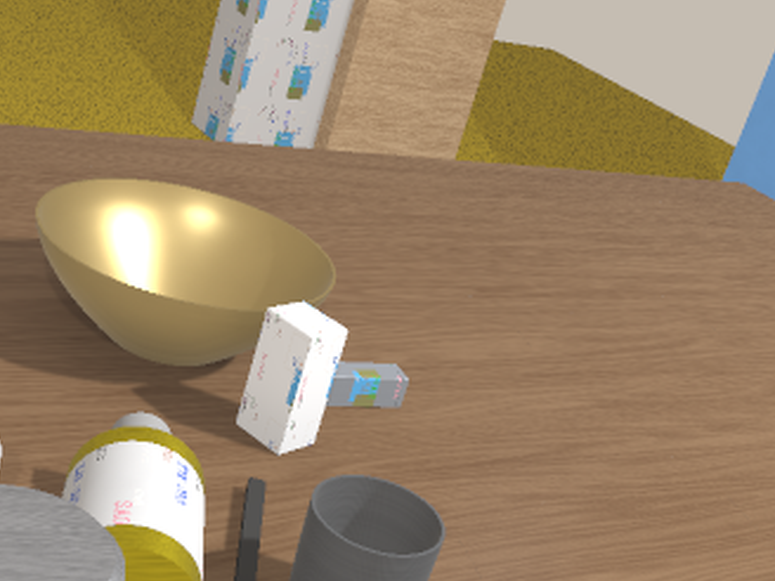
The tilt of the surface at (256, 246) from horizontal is 57°.
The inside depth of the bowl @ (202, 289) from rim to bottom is 63 millimetres.
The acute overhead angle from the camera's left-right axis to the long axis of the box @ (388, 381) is 26°.
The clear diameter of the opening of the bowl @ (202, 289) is 177 millimetres.
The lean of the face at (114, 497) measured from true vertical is 68°.
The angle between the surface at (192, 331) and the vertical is 34°.
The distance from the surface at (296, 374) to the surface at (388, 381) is 109 millimetres.
